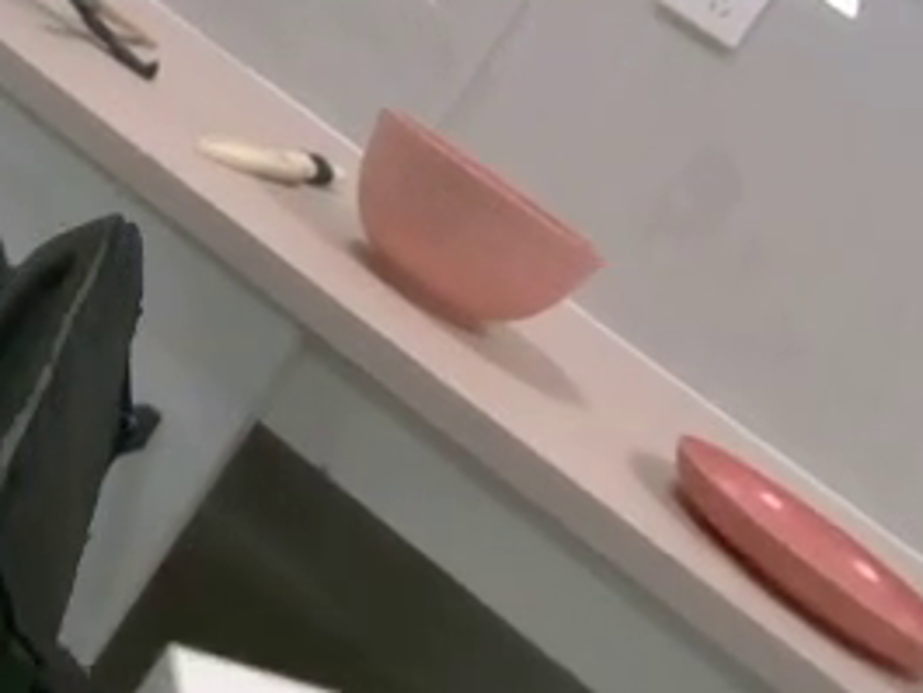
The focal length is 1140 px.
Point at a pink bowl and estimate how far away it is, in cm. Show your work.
Pixel: (475, 252)
Endpoints: (364, 172), (548, 304)
Size in the image = sqrt((548 - 364)**2 + (304 - 172)**2) = 226 px
Physical size ~ 11.9 cm
Depth = focal length * physical size / size in the image = 1140 * 11.9 / 226 = 60.0 cm
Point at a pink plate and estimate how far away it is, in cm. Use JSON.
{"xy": [778, 534], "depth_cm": 50.7}
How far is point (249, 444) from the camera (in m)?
0.512
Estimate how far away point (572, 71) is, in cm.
107.5
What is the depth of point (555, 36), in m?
1.081
